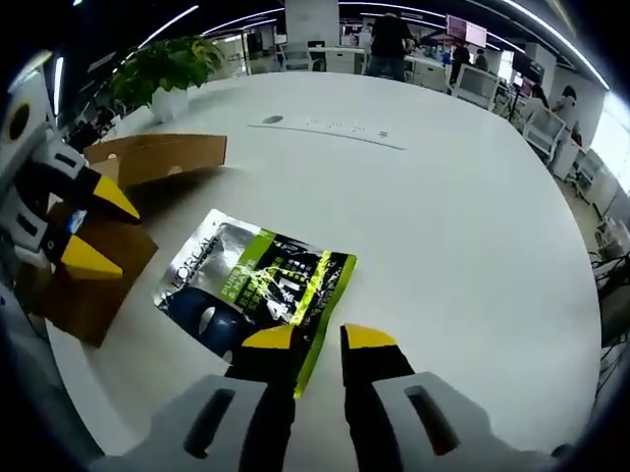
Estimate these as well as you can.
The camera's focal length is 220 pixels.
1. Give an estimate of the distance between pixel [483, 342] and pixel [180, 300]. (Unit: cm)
26.3
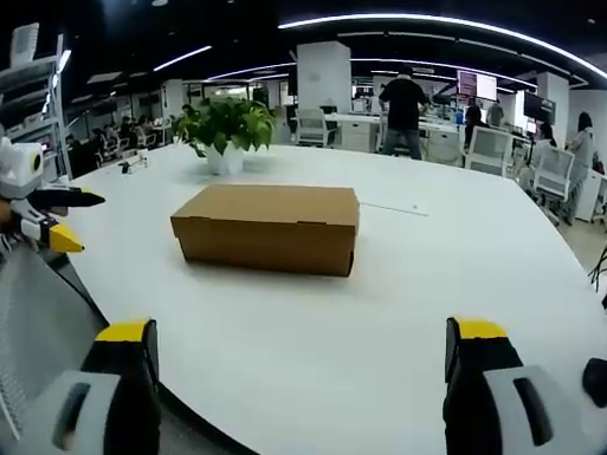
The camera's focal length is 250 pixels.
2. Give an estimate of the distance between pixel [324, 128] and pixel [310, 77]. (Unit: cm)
282.5
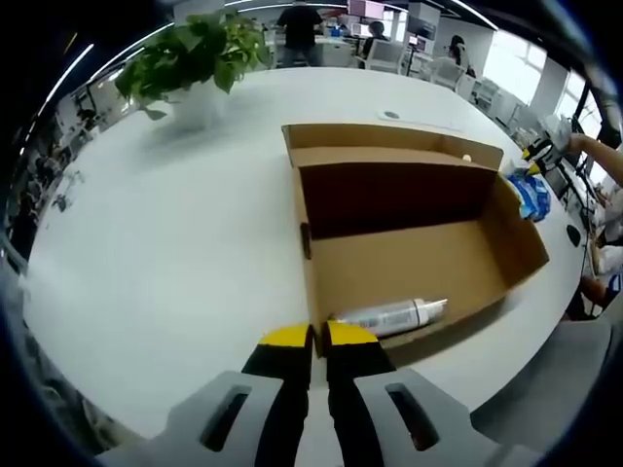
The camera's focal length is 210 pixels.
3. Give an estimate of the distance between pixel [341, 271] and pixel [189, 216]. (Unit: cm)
22.3
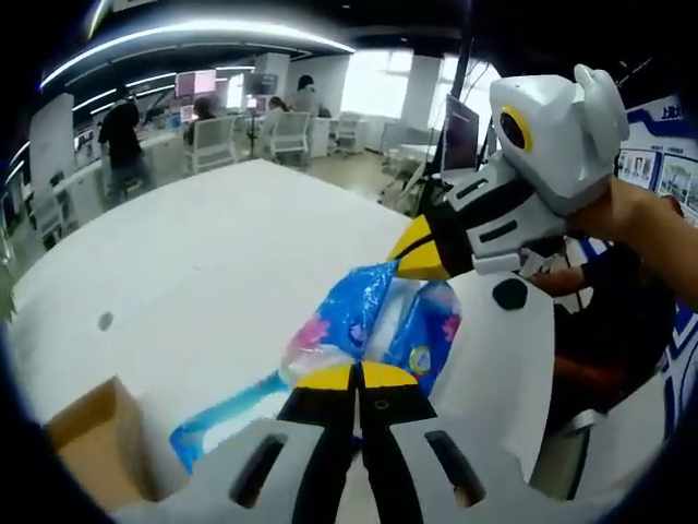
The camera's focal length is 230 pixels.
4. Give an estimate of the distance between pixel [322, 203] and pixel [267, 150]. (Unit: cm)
236.4
